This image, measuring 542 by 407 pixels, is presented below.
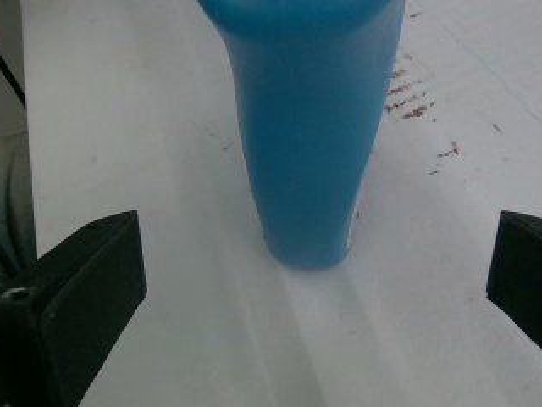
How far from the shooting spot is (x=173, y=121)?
247 millimetres

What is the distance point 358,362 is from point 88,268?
0.447 ft

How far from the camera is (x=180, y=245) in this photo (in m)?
0.205

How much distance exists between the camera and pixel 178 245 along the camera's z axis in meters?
0.205

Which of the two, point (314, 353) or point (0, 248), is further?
point (0, 248)

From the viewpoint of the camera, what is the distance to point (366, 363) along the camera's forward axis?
6.54 inches

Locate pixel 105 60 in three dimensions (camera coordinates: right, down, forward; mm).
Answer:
(-126, -109, 283)

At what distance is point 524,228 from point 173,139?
204 mm

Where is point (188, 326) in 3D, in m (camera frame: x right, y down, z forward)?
(-0.041, 0.061, 0.184)

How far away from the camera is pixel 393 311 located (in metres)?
0.175

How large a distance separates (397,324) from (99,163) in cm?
20.0

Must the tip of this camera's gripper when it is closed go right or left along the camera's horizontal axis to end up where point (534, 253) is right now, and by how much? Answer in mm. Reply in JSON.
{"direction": "right", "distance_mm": 46}

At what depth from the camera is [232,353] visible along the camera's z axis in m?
0.176

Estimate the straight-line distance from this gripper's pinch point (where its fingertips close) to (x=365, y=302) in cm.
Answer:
8.6

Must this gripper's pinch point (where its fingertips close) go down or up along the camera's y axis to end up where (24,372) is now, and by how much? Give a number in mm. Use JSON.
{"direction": "down", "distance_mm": 20}

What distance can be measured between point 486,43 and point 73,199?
0.958 ft

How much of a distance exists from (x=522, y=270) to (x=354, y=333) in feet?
0.339

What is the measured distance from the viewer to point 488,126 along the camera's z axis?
0.218 meters

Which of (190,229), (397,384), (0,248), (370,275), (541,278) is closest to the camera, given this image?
(541,278)

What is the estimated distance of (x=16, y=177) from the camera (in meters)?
0.383

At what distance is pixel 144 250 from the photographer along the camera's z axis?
0.678 ft

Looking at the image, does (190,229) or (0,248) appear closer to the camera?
(190,229)

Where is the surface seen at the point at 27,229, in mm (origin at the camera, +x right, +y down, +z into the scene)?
(-249, 27, 382)

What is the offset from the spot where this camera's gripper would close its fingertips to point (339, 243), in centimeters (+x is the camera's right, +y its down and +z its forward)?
(2.0, 1.2, 5.5)

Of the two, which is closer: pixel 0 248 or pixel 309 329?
pixel 309 329

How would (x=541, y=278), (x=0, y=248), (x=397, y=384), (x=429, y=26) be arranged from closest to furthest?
1. (x=541, y=278)
2. (x=397, y=384)
3. (x=429, y=26)
4. (x=0, y=248)

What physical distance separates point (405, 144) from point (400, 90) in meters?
0.044
